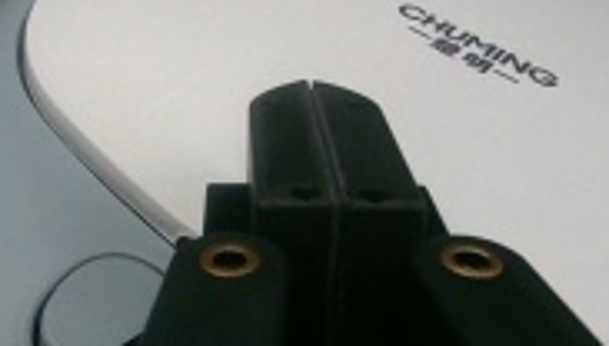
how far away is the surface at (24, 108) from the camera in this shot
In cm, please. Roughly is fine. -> 13 centimeters
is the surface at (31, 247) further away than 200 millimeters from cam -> no
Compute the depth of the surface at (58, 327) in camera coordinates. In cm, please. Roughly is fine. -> 10 centimeters
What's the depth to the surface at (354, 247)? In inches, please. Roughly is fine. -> 3 inches
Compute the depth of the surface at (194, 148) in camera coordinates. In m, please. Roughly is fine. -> 0.13 meters
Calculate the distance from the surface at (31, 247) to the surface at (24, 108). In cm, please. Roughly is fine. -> 3 centimeters
